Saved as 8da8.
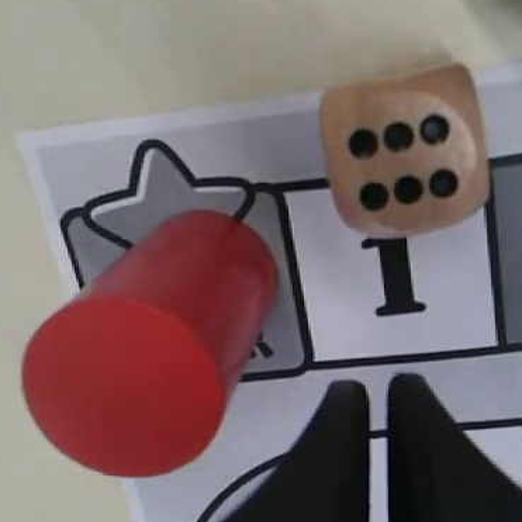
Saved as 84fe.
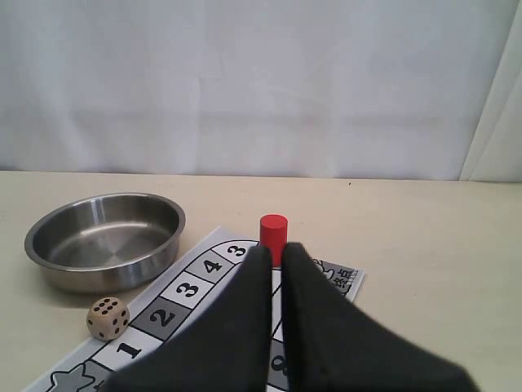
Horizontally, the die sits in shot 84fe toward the left.
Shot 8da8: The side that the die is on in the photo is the right.
